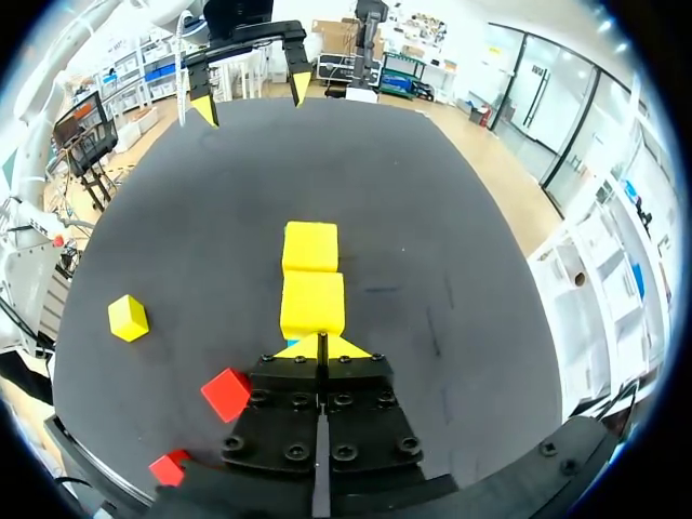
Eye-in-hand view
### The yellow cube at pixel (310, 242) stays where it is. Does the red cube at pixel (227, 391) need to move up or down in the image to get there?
Up.

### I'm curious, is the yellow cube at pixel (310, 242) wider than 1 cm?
Yes.

